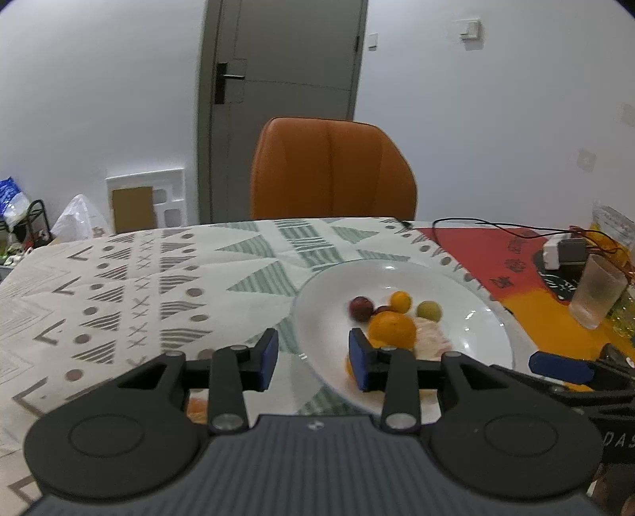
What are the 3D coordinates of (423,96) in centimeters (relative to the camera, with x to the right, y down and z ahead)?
(46.9, -72.9, 106.6)

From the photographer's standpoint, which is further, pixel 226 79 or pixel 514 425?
pixel 226 79

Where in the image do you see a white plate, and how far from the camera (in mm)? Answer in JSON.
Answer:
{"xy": [468, 324], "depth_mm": 278}

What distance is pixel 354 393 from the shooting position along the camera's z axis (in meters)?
0.194

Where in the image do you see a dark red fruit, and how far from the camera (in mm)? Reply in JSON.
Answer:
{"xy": [361, 309], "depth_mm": 285}

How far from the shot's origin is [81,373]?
0.182 metres

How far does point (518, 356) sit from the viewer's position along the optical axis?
0.847 feet

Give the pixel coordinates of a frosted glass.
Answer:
[595, 294]

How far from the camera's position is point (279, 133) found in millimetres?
653

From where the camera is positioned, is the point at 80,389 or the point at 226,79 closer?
the point at 80,389

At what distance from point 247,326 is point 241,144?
1457 mm

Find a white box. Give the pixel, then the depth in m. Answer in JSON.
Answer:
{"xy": [551, 255], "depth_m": 0.460}

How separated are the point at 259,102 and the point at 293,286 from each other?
1423mm

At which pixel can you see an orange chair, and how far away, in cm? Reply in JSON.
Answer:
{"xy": [333, 171], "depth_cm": 76.9}

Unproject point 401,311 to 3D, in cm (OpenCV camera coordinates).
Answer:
(8.7, 4.7, 28.9)

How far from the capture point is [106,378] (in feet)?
0.609

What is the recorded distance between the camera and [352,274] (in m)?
0.314

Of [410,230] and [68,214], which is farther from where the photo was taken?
[68,214]

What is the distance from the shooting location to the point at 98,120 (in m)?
1.111

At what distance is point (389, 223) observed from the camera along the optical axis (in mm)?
528

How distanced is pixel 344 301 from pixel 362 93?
1589mm

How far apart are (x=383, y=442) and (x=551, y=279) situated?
0.600 m

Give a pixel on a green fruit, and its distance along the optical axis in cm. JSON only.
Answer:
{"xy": [430, 310], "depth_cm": 28.5}
